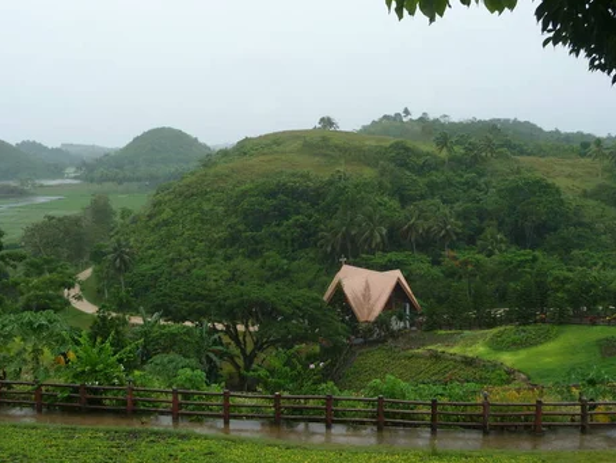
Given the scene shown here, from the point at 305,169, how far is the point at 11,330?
2293 inches

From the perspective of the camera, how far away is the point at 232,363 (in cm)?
2687

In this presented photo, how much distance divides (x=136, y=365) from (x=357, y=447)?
31.1ft

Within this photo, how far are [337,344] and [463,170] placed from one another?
4136 centimetres

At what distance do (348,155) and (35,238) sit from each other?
36.9 metres

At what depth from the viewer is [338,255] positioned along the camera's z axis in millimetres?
47339

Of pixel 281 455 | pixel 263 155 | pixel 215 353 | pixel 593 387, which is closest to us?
pixel 281 455

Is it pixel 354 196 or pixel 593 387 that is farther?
pixel 354 196

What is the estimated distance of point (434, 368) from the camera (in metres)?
27.0

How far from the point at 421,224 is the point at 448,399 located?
3761 centimetres

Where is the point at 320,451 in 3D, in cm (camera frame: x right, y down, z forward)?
(18, 305, 898)

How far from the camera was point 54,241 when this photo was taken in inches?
2111

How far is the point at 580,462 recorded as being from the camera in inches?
342

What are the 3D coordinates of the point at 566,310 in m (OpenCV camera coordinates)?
(12.70, 3.85, 31.88)

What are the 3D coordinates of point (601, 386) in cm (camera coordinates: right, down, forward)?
(567, 298, 1261)

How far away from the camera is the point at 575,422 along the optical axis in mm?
10375

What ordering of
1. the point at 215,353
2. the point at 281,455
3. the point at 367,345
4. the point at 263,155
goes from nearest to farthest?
the point at 281,455, the point at 215,353, the point at 367,345, the point at 263,155

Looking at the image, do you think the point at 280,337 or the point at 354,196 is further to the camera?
the point at 354,196

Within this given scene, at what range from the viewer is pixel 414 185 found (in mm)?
59031

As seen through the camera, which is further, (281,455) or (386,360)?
(386,360)

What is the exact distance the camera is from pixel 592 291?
3178 centimetres

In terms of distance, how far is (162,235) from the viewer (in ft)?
178

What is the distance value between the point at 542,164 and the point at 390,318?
150 ft
